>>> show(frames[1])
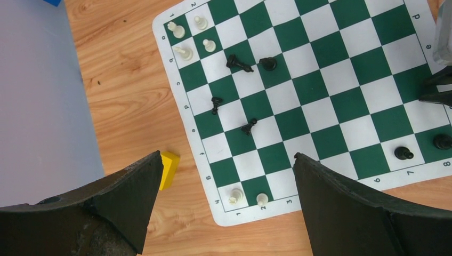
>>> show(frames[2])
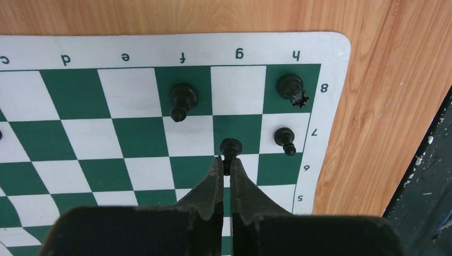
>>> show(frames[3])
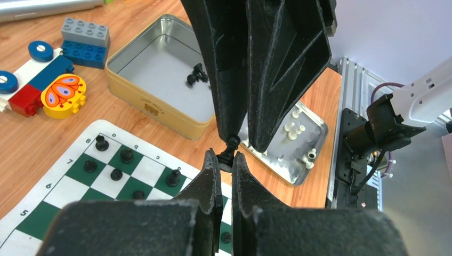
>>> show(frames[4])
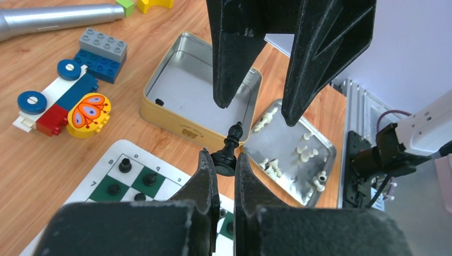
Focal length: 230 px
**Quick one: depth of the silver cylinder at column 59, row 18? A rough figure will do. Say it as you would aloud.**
thirty-seven centimetres

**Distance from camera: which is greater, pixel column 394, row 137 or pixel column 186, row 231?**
pixel column 394, row 137

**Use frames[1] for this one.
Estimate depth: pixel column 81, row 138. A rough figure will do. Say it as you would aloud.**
forty centimetres

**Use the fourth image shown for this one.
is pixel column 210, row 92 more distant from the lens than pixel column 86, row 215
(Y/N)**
Y

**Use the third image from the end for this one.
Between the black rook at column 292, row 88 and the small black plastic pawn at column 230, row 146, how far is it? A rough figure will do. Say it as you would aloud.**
six centimetres

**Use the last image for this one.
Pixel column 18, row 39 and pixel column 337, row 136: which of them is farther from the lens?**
pixel column 337, row 136

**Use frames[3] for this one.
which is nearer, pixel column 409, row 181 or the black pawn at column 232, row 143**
the black pawn at column 232, row 143

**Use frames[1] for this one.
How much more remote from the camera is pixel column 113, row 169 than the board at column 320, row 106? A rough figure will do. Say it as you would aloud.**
nine centimetres

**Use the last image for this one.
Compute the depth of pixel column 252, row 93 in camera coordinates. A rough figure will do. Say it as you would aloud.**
forty-eight centimetres

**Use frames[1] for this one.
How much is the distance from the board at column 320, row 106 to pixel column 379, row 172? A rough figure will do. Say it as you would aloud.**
eleven centimetres

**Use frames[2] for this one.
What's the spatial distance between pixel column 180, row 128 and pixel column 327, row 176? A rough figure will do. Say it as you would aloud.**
fourteen centimetres

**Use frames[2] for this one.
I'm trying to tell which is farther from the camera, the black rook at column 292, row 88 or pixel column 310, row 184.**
pixel column 310, row 184

